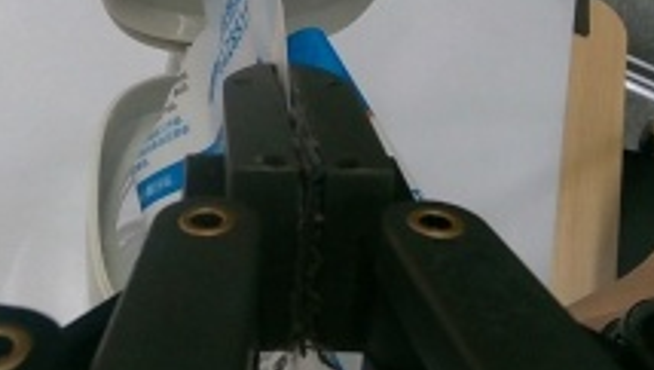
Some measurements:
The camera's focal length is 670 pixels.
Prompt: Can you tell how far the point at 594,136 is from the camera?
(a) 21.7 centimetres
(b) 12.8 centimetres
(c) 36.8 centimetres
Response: c

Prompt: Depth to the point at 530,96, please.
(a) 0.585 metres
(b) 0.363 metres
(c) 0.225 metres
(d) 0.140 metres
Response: b

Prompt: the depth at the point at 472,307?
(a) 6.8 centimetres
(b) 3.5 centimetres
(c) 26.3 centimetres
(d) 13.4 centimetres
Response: a

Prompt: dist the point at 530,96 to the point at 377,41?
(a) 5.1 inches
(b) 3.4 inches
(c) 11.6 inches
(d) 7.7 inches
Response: b

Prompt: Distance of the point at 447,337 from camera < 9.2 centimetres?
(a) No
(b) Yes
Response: b

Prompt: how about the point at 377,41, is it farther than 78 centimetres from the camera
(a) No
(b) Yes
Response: a

